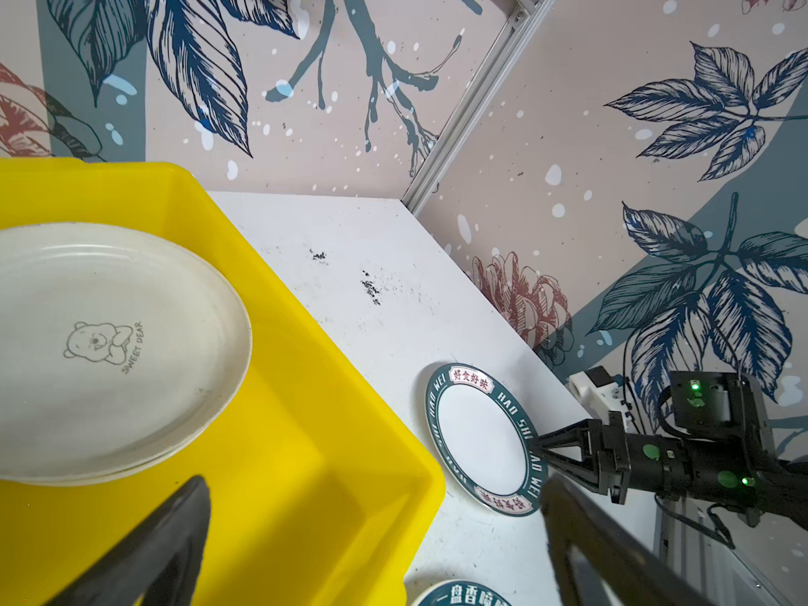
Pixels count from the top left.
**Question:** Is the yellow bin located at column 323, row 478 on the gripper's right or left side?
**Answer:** left

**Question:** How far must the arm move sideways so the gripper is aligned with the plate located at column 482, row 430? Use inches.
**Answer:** right by 5.7 inches

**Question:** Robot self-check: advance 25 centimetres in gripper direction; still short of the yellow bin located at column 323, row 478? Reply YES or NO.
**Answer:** NO

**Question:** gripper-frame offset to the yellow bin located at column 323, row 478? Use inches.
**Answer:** left by 1.6 inches, down by 7.2 inches, forward by 5.5 inches

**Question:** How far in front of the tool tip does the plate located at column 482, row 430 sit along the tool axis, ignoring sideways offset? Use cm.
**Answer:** about 26.1 centimetres

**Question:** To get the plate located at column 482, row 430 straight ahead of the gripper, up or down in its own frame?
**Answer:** down

